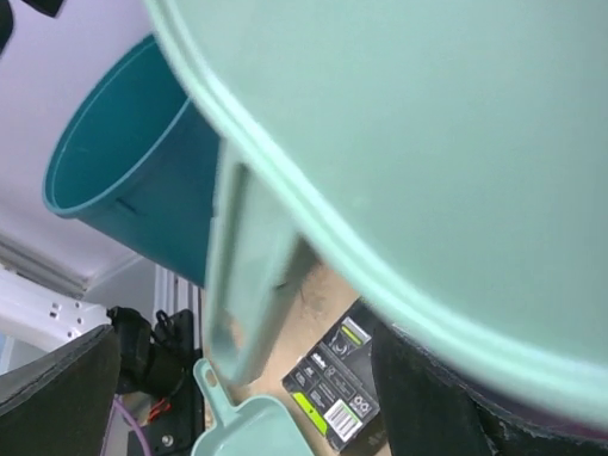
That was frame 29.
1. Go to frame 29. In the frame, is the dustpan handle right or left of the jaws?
left
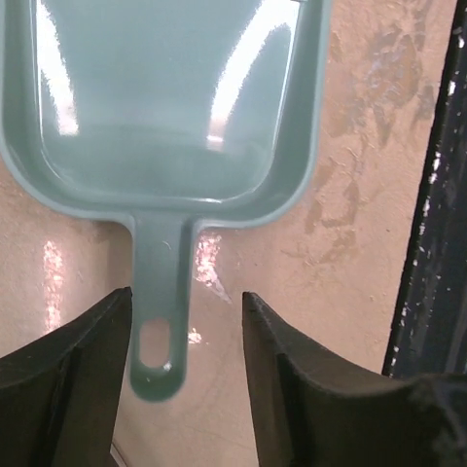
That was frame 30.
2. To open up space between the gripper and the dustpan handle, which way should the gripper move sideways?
right
